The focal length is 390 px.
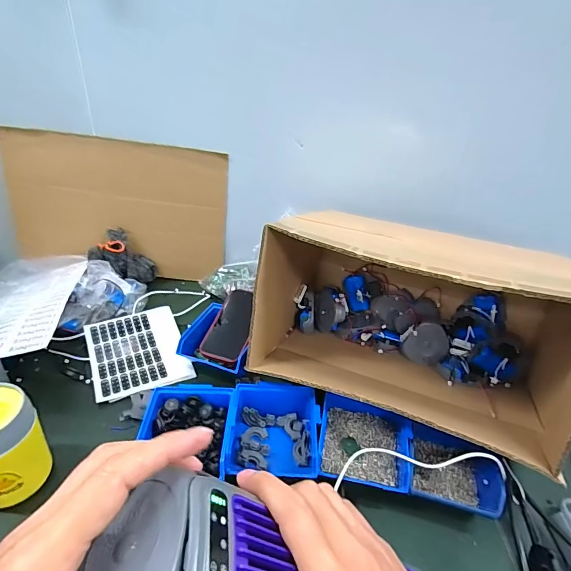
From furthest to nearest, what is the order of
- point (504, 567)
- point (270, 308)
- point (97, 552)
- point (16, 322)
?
point (16, 322) > point (270, 308) > point (504, 567) > point (97, 552)

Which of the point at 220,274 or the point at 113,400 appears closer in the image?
the point at 113,400

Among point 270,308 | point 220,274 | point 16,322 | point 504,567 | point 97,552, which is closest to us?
point 97,552

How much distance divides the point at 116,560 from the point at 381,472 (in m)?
0.41

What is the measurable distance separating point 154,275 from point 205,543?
2.562ft

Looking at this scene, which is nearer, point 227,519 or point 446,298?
point 227,519

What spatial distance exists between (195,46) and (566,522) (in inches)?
39.67

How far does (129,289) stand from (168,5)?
546mm

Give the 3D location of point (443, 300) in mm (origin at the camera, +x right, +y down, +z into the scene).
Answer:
(292, 28, 726)

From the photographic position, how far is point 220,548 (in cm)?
18.5

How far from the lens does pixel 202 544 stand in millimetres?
179

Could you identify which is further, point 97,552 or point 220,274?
point 220,274

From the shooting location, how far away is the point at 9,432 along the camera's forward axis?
450 millimetres

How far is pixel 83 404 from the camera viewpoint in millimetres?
620

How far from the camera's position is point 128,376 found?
0.67m

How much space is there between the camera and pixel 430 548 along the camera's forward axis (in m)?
0.48

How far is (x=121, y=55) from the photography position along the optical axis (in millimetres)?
736

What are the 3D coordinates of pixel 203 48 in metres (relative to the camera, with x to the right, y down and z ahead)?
(-0.175, -0.504, 0.835)

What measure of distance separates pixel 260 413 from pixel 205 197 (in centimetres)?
46.0

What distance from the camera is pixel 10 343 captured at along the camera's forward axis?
617 mm

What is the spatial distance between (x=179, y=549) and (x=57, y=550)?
0.166ft

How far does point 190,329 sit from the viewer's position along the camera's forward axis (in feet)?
2.26

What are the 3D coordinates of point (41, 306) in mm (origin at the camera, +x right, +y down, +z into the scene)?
(-436, 37, 703)
